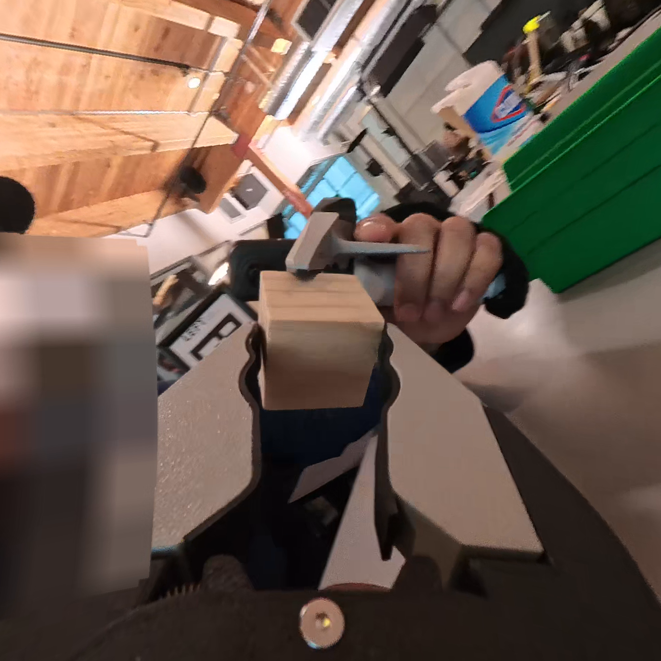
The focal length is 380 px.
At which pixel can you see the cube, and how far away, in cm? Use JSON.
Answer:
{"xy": [318, 350], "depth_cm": 12.8}

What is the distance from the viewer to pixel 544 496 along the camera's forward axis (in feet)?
0.230

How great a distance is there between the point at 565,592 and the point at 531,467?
0.081 feet

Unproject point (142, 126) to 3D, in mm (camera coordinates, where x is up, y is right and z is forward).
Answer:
(2014, -1909, 3947)

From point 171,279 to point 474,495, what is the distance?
526.5 centimetres

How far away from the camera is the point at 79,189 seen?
3994mm

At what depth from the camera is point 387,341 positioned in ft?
0.397

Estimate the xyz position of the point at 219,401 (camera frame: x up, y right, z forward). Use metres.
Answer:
(-0.018, -0.028, 0.092)

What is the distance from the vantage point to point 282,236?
2.472 m

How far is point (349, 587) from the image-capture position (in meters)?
0.243

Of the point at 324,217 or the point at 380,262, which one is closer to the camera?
the point at 324,217

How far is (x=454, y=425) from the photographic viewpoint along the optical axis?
87 millimetres

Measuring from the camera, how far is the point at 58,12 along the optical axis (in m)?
2.691

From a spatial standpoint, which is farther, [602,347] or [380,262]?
[602,347]

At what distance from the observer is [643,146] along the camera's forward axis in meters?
0.276

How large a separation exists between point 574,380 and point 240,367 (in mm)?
235

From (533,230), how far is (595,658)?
33.2 cm

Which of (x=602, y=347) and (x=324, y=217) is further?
(x=602, y=347)
